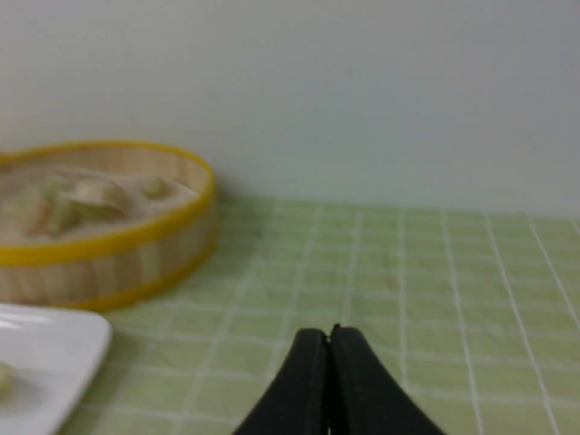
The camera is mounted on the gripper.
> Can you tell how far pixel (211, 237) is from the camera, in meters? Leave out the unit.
0.547
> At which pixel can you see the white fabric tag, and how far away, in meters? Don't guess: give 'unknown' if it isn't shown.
unknown
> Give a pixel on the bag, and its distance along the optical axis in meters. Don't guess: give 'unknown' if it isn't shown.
unknown
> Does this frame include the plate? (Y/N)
Y
